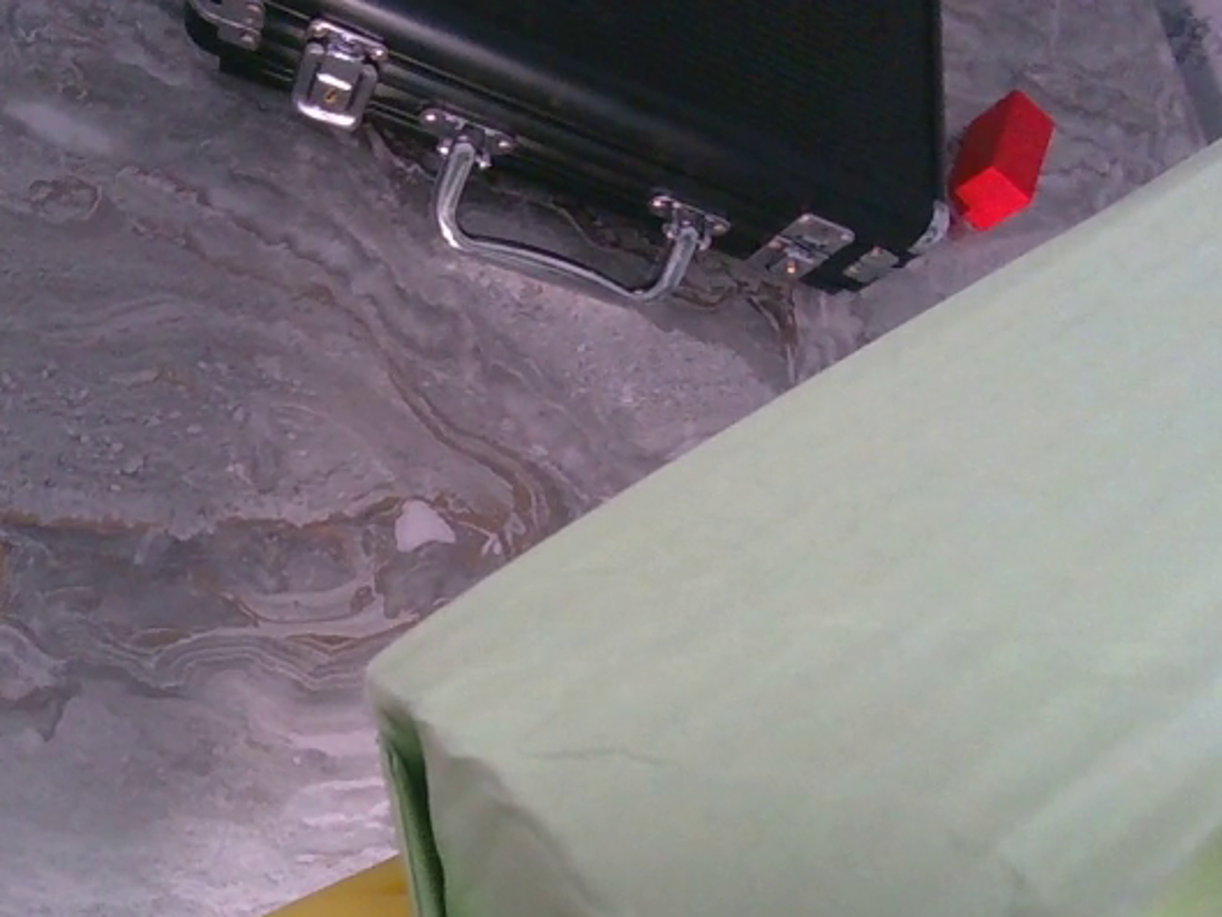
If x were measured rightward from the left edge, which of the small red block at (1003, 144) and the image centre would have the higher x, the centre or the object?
the object
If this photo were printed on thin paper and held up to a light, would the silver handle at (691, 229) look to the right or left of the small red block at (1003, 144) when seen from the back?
right
